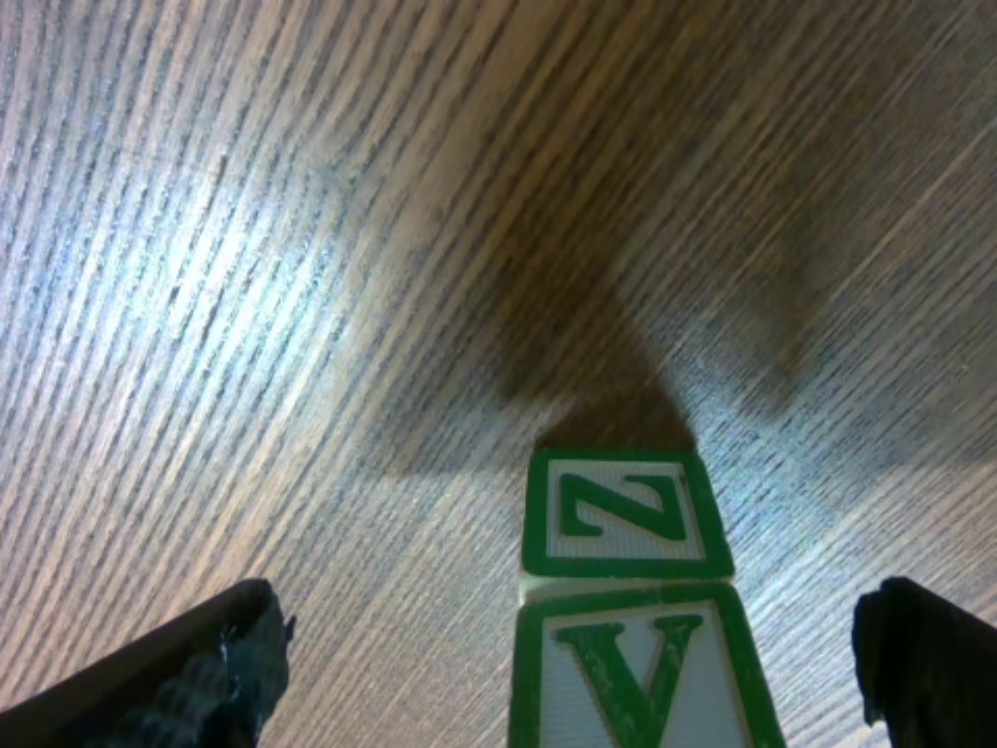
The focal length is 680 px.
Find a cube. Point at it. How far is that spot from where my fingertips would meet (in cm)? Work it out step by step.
Where the fingertips would meet: pixel (573, 614), depth ~ 9.5 cm
Cube: pixel (636, 661), depth ~ 8.2 cm
Ahead = object depth - fingertip depth = 8.2 - 9.5 = -1.3 cm
Right of the fingertips ~ 0.8 cm
Down from the fingertips ~ 0.1 cm
Total distance = sqrt(ahead**2 + right**2 + down**2) = sqrt((-1.3)**2 + 0.8**2 + 0.1**2) = 1.5 cm
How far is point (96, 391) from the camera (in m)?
0.11
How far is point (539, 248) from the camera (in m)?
0.10
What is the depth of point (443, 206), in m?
0.10
